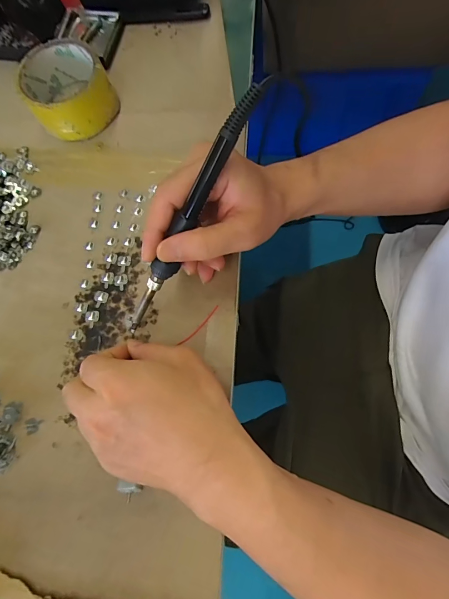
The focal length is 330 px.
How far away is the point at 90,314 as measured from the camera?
0.305 metres

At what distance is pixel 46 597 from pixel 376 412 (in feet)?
1.130

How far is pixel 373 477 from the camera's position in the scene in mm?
370

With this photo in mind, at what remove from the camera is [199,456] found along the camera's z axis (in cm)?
20.2

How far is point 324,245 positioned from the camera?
55.6cm

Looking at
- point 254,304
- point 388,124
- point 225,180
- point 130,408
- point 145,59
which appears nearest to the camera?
point 130,408

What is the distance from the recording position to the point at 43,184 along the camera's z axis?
1.138ft

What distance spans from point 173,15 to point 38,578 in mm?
558

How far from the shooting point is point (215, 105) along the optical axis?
1.160 ft

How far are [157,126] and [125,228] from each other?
12.0 centimetres

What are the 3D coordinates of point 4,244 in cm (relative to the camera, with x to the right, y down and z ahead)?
(-21.6, -5.4, 32.6)

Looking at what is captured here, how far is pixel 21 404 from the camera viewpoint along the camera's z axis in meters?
0.288

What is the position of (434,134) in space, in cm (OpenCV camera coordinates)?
(19.0, -14.9, 30.1)

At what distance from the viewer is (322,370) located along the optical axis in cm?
43.8

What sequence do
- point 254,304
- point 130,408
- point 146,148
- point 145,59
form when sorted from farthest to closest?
point 254,304, point 145,59, point 146,148, point 130,408

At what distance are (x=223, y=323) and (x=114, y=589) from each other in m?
0.214

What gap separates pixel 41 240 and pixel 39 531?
9.88 inches

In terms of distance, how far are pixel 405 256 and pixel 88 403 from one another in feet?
1.241

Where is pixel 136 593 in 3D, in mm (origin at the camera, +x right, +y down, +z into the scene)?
(-65, 216, 245)

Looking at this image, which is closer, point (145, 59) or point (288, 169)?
point (288, 169)

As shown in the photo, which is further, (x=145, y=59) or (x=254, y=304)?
(x=254, y=304)

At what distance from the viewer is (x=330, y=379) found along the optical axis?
425 millimetres

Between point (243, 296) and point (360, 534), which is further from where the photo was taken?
point (243, 296)
